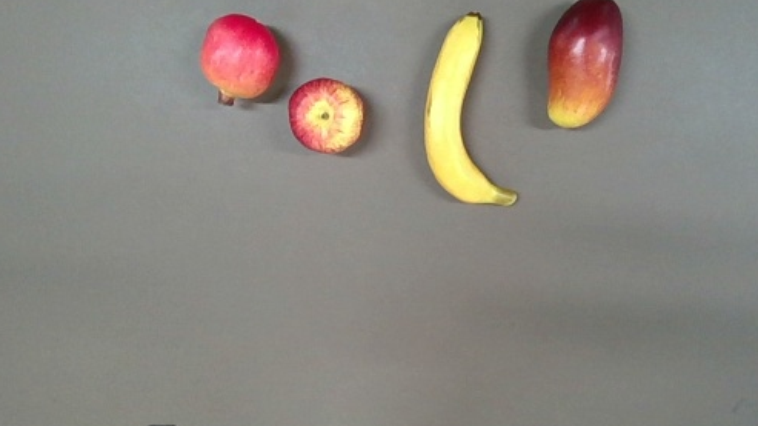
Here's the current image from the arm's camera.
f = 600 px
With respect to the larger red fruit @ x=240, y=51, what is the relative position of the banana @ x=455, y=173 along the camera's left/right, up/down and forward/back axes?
right: 0.206m, down: 0.111m, forward: 0.034m
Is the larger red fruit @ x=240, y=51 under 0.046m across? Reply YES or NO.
NO
